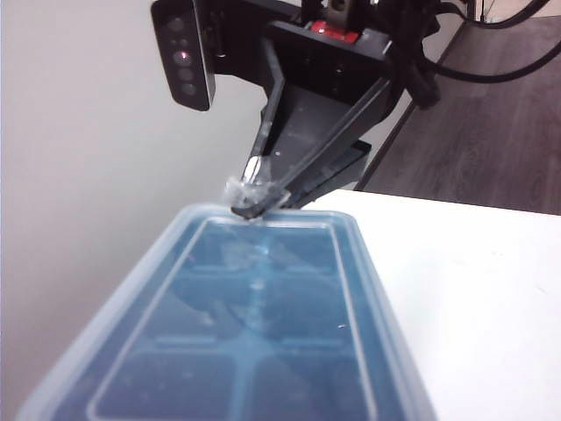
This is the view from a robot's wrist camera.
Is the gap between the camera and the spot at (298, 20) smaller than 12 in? Yes
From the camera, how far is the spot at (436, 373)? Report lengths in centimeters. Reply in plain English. Looking through the camera, the spot at (436, 373) is about 38.1 cm away.
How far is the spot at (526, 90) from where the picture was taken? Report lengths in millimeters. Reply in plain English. From where the picture was taken, the spot at (526, 90) is about 2055 mm away.
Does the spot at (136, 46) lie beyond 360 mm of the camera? Yes
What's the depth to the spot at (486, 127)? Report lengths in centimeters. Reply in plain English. The estimated depth of the spot at (486, 127) from the camera is 187.9 cm.
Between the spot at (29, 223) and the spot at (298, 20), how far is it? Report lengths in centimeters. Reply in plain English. In the real scene, the spot at (298, 20) and the spot at (29, 223) are separated by 63.3 cm, point to point.
